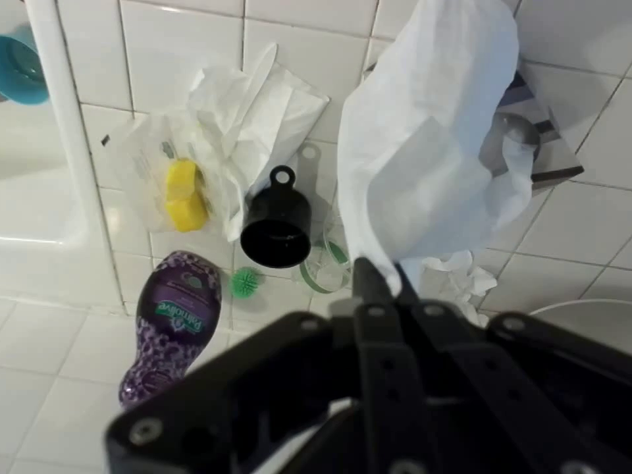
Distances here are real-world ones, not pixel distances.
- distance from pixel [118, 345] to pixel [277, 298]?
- 0.255 m
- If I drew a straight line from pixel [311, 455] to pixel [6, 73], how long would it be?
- 0.755 m
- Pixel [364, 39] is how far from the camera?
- 0.427 m
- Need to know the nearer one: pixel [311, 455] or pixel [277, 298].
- pixel [311, 455]
